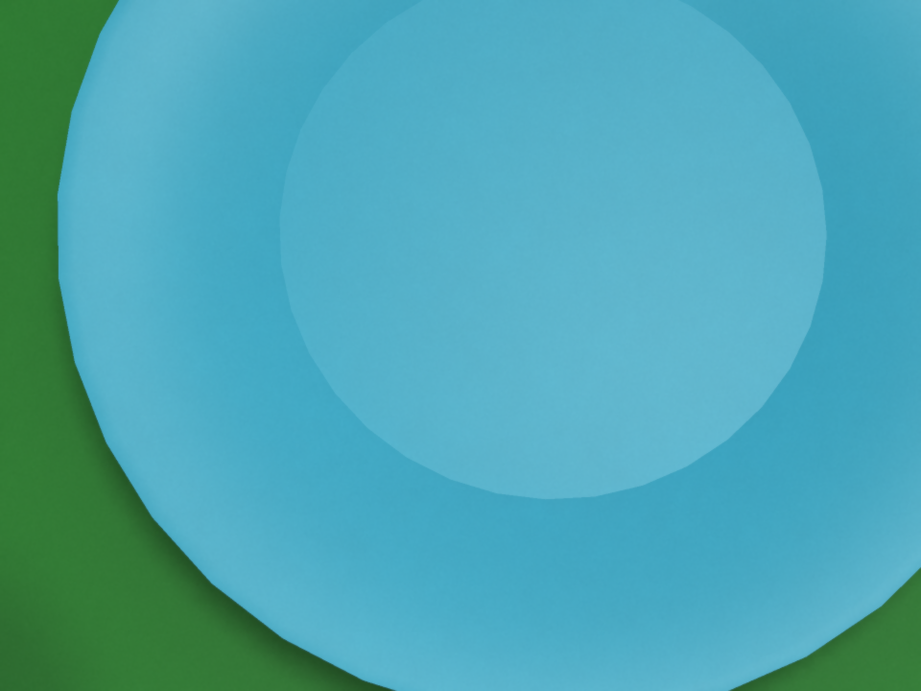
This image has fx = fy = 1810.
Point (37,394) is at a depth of 34.6 centimetres.
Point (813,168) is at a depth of 34.9 centimetres.
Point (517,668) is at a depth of 32.1 centimetres.
